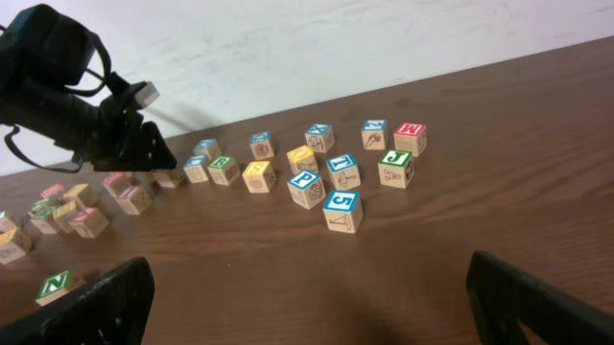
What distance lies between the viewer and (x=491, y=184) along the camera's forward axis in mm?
318

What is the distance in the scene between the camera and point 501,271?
0.262 ft

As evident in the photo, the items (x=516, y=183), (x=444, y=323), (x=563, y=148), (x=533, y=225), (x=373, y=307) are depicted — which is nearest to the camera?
(x=444, y=323)

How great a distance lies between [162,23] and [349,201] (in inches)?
18.41

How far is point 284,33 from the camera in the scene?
54.0 centimetres

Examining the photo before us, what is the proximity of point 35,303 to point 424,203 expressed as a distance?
44.0cm

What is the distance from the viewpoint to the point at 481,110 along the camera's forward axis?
1.436 ft

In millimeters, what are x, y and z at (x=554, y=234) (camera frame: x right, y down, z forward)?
(208, 53, 255)

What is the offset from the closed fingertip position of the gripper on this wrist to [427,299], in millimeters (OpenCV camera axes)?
(95, 64, 143)

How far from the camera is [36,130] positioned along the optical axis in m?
0.328

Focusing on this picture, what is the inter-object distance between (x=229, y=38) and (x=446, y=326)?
52.9 centimetres

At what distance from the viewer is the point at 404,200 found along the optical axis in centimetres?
33.2

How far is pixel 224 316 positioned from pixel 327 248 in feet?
0.367

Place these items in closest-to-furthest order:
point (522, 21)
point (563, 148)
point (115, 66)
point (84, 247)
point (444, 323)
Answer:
point (444, 323) → point (563, 148) → point (84, 247) → point (522, 21) → point (115, 66)

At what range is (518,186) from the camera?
307 millimetres

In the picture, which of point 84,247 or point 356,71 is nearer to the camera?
point 84,247

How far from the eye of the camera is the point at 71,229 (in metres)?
0.448

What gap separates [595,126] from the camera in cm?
34.9

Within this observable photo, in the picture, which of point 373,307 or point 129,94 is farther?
point 129,94

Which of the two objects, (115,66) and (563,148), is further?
(115,66)

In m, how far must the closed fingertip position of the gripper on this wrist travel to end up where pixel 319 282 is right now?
0.192

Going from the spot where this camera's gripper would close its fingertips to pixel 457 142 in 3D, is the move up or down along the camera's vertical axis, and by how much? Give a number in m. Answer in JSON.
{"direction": "up", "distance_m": 0.071}

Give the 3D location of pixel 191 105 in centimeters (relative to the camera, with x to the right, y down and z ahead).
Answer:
(-22.5, -13.0, 61.9)

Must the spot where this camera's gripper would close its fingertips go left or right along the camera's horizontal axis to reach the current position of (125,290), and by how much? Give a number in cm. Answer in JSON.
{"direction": "left", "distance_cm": 4.6}

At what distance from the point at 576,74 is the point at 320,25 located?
15.48 inches

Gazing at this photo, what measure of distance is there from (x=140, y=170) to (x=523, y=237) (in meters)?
0.430

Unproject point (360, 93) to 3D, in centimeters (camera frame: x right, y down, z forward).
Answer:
(10.8, -14.8, 59.5)
